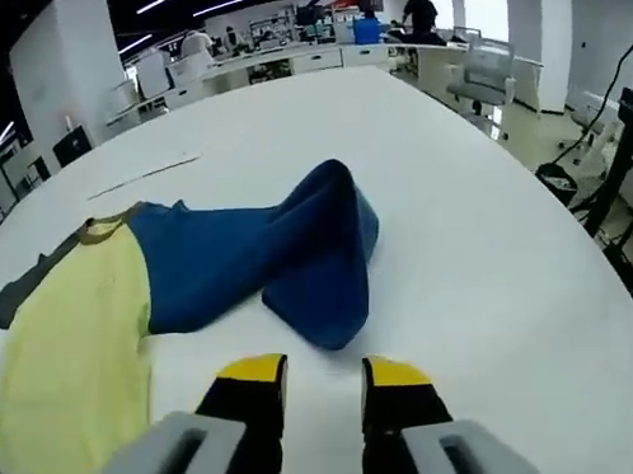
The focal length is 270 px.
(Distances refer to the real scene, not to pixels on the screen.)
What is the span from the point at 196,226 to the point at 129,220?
0.131m

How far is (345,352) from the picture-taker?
5.91 inches

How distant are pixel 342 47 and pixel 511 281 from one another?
2.298 meters

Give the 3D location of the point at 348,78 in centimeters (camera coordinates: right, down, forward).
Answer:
(9.5, -47.1, 69.1)

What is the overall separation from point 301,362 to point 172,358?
0.314ft

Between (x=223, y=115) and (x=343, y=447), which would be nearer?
(x=343, y=447)

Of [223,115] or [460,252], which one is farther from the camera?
[223,115]

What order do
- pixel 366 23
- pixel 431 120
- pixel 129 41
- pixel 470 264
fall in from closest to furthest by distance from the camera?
pixel 470 264 → pixel 431 120 → pixel 366 23 → pixel 129 41

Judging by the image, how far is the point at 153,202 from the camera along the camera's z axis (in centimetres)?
33.2

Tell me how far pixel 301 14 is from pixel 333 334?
6.330m

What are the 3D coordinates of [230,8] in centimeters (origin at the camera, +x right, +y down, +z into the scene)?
(-209.0, -548.5, 444.3)

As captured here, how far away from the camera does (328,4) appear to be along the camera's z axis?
167.11 inches

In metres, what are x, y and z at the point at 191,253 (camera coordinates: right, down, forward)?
(-0.116, 0.016, 0.231)

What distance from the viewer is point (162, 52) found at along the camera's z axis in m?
1.656

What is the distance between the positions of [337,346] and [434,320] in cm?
6.3

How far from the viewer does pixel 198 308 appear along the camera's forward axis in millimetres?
183

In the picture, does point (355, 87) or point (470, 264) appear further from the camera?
point (355, 87)

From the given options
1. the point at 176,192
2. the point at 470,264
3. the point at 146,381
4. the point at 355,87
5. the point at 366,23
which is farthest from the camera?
the point at 366,23

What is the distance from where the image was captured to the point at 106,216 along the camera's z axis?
0.341 metres

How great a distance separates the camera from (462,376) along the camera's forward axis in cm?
12.3

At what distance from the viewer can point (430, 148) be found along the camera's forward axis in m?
0.313

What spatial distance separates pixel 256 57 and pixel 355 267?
2.919 meters

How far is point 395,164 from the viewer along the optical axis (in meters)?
0.293
